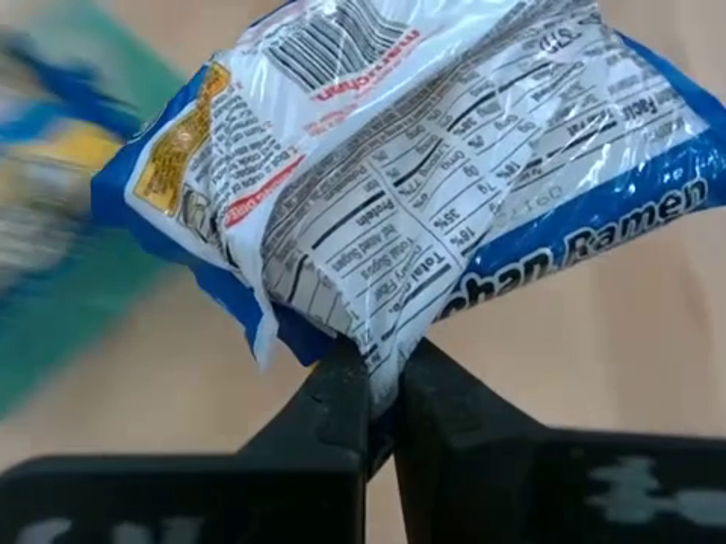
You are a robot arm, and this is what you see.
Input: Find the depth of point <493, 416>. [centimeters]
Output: 6.7 centimeters
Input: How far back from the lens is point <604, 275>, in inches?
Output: 10.5 inches
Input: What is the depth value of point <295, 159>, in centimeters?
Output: 9.8 centimeters
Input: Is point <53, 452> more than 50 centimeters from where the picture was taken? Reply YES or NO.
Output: NO
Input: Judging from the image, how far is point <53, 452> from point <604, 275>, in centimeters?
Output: 28.4 centimeters
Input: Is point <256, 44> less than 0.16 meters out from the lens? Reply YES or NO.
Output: YES
